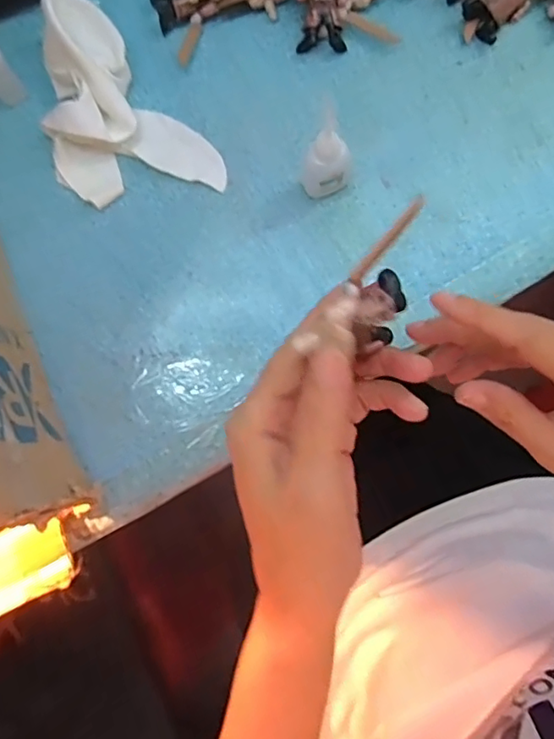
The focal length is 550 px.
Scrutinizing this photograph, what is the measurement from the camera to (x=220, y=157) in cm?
37.1

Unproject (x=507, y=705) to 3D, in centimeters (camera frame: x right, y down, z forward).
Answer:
(12.1, 16.9, 33.5)

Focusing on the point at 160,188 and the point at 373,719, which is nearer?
the point at 160,188

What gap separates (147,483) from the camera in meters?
0.36

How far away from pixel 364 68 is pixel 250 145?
4.31 inches

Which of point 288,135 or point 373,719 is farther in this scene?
point 373,719

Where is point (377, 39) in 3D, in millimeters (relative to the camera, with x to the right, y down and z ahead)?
(78, -254, 378)

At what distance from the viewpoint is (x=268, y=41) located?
37.8 cm

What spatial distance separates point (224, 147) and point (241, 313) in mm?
122

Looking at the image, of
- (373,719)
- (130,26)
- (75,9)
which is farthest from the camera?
(373,719)

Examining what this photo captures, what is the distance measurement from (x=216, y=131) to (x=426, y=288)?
0.19m

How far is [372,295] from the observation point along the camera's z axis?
0.23 m

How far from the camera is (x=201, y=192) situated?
36.8 centimetres

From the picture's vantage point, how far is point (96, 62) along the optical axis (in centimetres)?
35.1

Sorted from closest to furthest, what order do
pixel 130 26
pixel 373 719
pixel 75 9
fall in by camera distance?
pixel 75 9
pixel 130 26
pixel 373 719

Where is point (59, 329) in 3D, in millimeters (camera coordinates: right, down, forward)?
(-139, -29, 359)

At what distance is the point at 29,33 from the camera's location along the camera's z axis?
1.243 feet

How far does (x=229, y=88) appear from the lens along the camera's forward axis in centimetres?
37.6

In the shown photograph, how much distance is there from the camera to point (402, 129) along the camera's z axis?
1.231 ft

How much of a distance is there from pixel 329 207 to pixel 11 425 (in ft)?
0.76

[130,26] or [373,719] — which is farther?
[373,719]

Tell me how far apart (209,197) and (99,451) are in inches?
6.97

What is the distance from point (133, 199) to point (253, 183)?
0.279ft
